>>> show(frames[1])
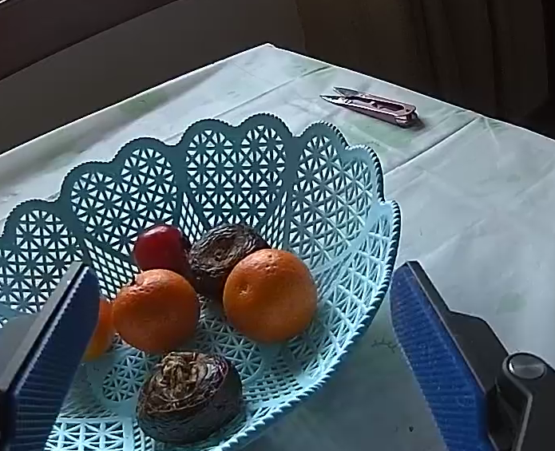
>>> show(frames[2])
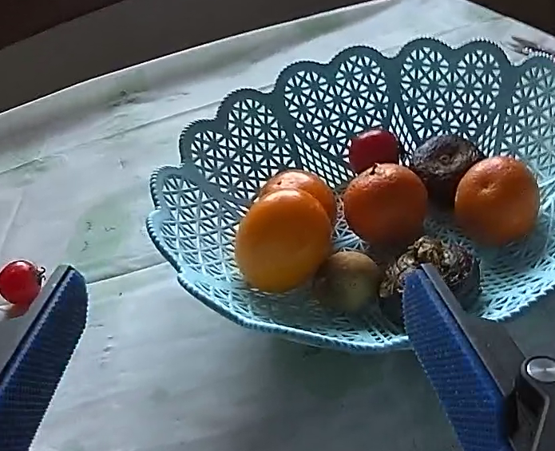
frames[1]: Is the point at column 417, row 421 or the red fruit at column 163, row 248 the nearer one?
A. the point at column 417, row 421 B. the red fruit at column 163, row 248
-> A
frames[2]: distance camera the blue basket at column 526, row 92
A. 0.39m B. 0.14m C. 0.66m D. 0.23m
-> D
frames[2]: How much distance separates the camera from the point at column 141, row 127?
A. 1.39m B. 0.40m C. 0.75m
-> B
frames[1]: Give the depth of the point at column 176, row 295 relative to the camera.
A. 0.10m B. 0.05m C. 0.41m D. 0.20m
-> D
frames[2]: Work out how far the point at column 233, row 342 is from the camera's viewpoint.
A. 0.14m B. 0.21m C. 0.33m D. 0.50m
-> B
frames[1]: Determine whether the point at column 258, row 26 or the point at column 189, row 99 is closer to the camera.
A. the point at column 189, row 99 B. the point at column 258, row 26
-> A
